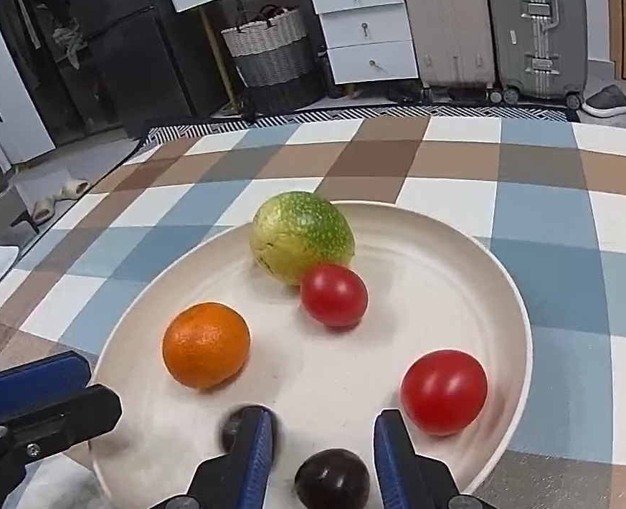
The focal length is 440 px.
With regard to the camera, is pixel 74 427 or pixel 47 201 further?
pixel 47 201

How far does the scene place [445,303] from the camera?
7.89 inches

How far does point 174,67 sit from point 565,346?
208.1 cm

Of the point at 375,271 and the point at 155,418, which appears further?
the point at 375,271

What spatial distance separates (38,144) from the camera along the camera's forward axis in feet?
8.73

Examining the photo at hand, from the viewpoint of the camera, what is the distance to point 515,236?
0.771ft

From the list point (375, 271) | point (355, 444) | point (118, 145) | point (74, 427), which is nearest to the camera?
point (74, 427)

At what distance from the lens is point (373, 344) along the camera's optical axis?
195 millimetres

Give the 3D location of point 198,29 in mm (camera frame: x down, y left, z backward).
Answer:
(-1095, 544, -1871)

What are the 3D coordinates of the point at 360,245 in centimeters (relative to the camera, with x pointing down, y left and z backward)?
(-0.5, -2.6, -24.4)

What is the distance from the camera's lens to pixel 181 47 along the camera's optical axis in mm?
1851

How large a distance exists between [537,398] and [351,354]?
0.08 meters

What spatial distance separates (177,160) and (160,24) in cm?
168.5

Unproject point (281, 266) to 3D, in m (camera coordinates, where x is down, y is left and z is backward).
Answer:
(0.006, 0.015, -0.214)

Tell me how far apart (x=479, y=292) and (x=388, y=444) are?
0.11 m

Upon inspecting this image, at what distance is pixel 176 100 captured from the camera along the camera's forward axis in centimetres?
200.8

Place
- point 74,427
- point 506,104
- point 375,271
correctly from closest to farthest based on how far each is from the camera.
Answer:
point 74,427
point 375,271
point 506,104

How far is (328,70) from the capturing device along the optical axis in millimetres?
1750

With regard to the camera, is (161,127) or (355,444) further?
(161,127)

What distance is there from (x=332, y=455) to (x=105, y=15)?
7.565ft

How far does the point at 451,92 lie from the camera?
1565mm

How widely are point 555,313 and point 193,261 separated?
0.641 feet

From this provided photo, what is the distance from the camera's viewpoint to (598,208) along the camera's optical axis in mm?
236
